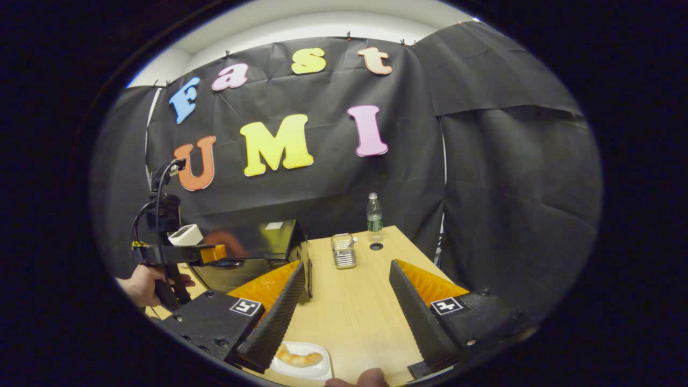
what depth is the surface at <206, 165> at
Reply in plain English.
About 687 mm from the camera.
Give me the direct distance from the surface at <431, 267> to the surface at <230, 215>. Reply in plain English.
roughly 949 mm
Kindly provide the distance between the wooden table seen at <360, 306> and the surface at <306, 157>. Reply in plain English.
The distance is about 740 mm.
